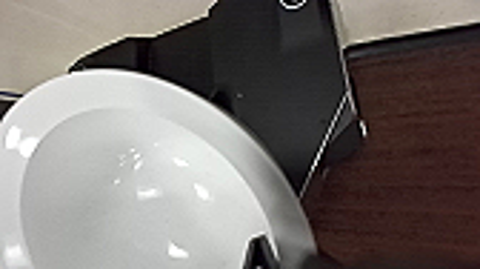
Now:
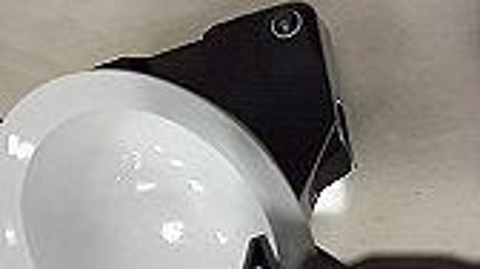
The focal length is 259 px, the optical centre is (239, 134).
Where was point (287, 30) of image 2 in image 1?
[295, 1]
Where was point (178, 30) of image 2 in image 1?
[180, 10]
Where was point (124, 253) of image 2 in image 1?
[141, 215]
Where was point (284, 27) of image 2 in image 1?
out of view
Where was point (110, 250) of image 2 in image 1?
[127, 212]
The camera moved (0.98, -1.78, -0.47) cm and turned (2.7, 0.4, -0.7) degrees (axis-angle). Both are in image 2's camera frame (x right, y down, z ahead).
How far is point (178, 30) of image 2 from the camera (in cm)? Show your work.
In image 1: (180, 10)
Lens distortion: small
Without the rotation = (180, 10) rotated by (-2.7, -0.4, 0.7) degrees = (181, 24)
Shift in y = 24 - 30 = -6 px, too small to triangulate
Depth: about 84.1 cm
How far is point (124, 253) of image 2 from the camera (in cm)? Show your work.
In image 1: (141, 215)
Lens distortion: small
Without the rotation = (141, 215) rotated by (-2.7, -0.4, 0.7) degrees = (136, 228)
Shift in y = 228 - 253 = -25 px
Pixels from centre = 228 - 134 = 94 px
Depth = (focal length * move down - pixels from centre * move ahead) / shift = (259 * (-1.78) - 94 * (-0.47)) / (-25) = (-461.02 - (-44.18)) / (-25) = -416.84 / (-25) = 16.7 cm
